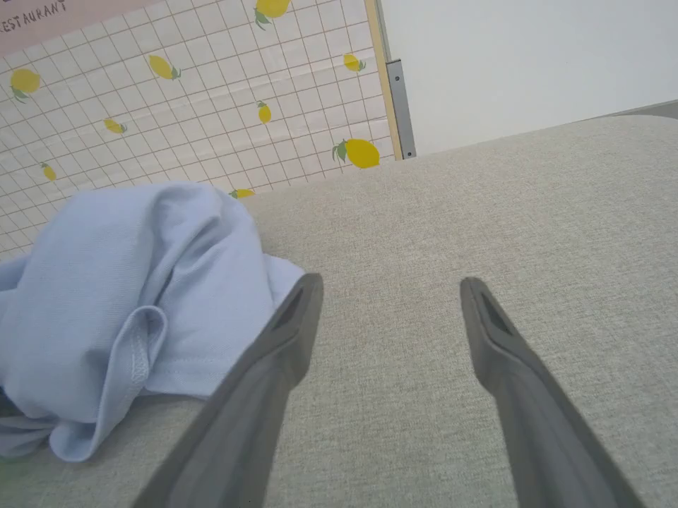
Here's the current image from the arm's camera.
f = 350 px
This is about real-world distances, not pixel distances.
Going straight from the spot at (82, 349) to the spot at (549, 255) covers 261 millimeters.
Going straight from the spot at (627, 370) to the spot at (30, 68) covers 1075 millimeters.
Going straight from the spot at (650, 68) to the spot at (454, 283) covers 1118 millimeters.
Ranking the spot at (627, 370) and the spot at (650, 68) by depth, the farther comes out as the spot at (650, 68).
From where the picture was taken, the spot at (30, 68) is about 754 millimeters away.
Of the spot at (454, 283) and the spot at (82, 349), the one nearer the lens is the spot at (82, 349).
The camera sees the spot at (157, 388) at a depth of 200 millimeters.
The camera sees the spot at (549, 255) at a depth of 209 millimeters.
